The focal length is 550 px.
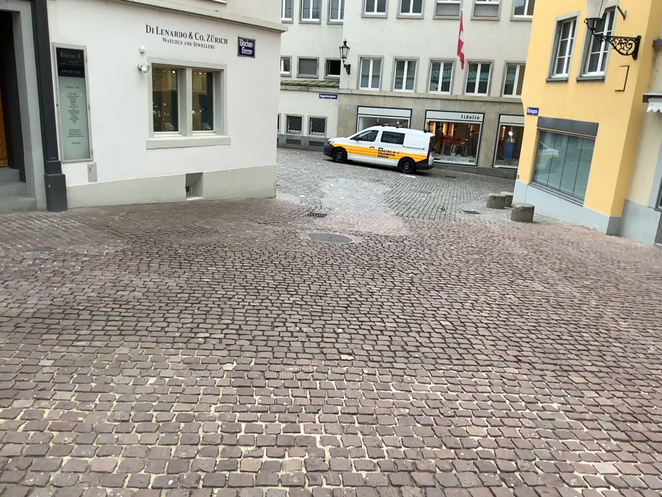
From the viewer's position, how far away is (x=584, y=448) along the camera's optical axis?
2.94 m

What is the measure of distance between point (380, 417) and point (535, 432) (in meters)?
0.86

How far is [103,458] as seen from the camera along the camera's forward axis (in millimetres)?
2492

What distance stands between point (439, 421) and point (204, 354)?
1621 millimetres

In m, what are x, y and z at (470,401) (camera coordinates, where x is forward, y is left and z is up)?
(3.37, -0.89, -0.93)

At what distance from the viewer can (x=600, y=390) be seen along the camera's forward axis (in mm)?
3727

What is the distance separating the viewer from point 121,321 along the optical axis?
4215 mm

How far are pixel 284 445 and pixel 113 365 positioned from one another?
4.46ft

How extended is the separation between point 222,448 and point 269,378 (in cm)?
83

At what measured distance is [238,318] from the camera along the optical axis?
4.51 metres

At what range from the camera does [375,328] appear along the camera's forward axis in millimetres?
4566

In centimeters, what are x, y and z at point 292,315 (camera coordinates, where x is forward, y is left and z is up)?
(470, 29, -57)

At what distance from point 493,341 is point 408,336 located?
73cm

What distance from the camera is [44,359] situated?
3.44 meters

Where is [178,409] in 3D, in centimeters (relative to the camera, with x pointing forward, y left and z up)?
(298, 80, -87)

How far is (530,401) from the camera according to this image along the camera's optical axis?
135 inches

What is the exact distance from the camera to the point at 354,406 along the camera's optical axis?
3.17m
